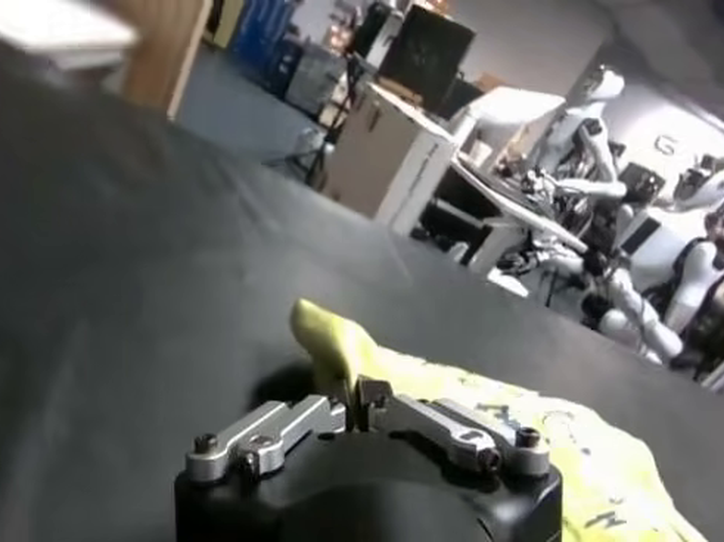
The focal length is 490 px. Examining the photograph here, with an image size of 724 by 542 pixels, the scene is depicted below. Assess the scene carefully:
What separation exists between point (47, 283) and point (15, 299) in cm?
2.1

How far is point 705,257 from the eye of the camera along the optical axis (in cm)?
183.2

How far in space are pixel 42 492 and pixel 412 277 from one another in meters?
0.40

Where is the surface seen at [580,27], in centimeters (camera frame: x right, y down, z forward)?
(300.8, -337.2, 684.8)

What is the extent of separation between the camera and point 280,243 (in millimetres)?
413

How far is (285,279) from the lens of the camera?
0.37 m

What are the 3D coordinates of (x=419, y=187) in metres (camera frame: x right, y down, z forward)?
(0.144, -0.212, 1.249)

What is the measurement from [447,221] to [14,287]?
12.907 ft

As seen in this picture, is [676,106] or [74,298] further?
[676,106]

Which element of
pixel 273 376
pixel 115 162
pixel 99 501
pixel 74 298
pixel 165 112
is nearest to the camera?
pixel 99 501

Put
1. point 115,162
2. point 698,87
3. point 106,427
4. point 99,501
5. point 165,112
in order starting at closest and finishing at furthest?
point 99,501 < point 106,427 < point 115,162 < point 165,112 < point 698,87

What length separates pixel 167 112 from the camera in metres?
0.99

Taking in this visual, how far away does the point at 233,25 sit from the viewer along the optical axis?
21.510 feet

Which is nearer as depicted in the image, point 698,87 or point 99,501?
point 99,501

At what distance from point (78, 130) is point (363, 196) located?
1023 millimetres

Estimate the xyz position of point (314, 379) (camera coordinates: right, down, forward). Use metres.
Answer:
(-0.027, 0.061, 0.273)

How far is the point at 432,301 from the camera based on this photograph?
484 mm

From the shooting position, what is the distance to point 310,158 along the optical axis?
12.628 feet

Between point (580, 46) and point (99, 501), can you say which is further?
point (580, 46)

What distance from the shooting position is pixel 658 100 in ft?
21.94

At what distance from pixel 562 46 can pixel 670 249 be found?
610.2 cm

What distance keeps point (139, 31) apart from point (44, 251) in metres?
0.97

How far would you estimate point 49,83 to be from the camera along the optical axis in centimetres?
44.9
